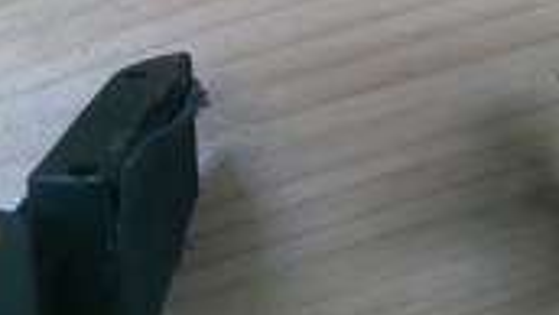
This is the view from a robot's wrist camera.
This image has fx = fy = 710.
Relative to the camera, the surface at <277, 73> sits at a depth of 122 mm.
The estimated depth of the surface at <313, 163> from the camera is 116 mm.
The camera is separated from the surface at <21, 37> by 127 mm.
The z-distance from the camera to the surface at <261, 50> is 124 mm.
